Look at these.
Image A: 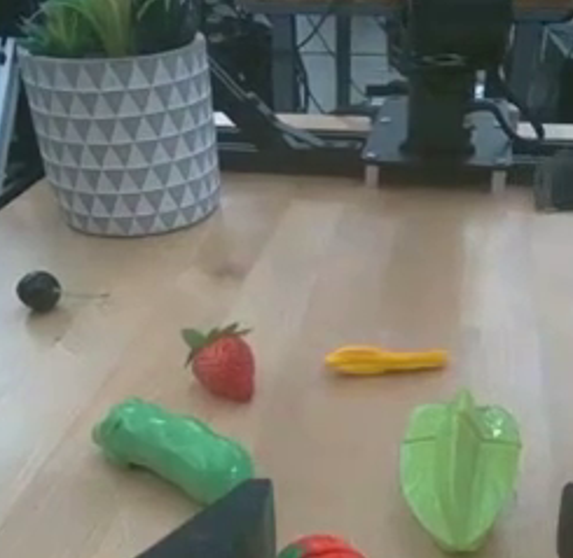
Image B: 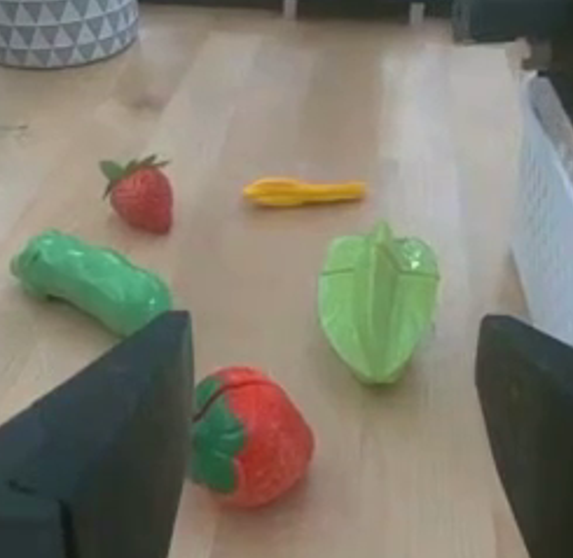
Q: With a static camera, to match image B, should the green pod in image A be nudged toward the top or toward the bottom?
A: toward the top
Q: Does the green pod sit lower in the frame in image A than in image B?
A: yes
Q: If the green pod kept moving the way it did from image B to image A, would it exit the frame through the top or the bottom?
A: the bottom
